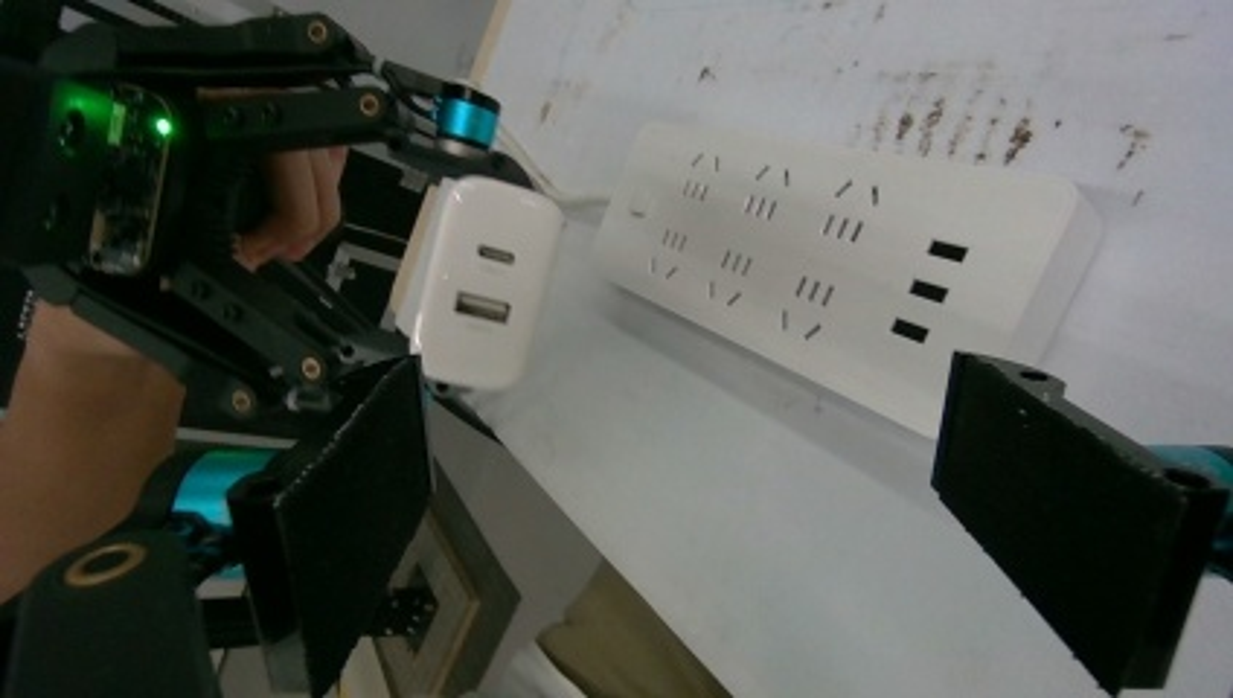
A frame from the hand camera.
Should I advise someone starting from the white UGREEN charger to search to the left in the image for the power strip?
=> no
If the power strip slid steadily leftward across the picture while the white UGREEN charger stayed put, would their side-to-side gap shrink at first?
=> yes
